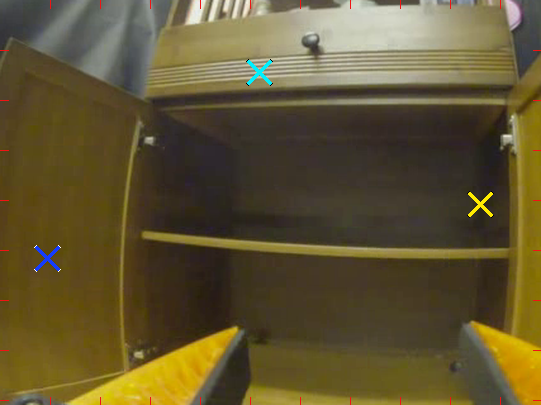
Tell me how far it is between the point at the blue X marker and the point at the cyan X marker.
The segment joining the point at the blue X marker and the point at the cyan X marker has a length of 16.3 in.

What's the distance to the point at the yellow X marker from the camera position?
The image puts the point at the yellow X marker at a depth of 29.7 in.

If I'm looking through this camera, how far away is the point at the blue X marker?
The point at the blue X marker sits 18.0 in from the camera.

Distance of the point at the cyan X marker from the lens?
The point at the cyan X marker is at a depth of 22.3 in.

